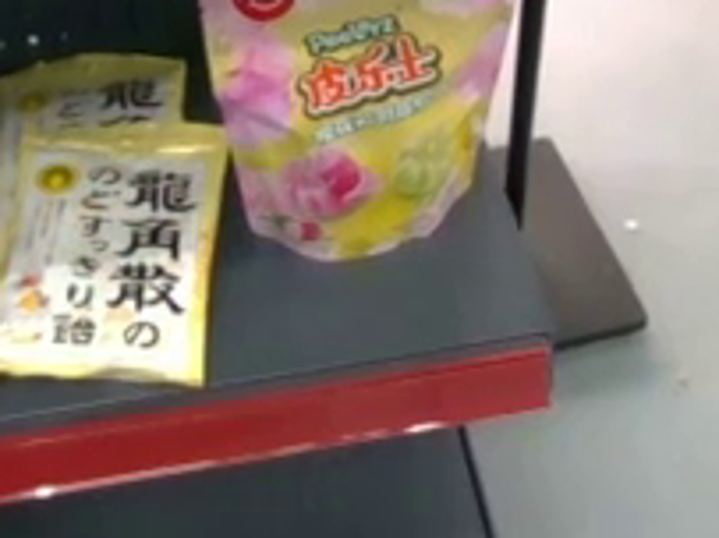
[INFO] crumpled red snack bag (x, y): can't see any crumpled red snack bag
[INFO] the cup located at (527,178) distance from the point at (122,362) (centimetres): not found
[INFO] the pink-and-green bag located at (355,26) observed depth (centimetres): 62.8
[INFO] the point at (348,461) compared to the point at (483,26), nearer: point at (483,26)
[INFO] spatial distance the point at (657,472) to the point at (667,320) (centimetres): 19.7
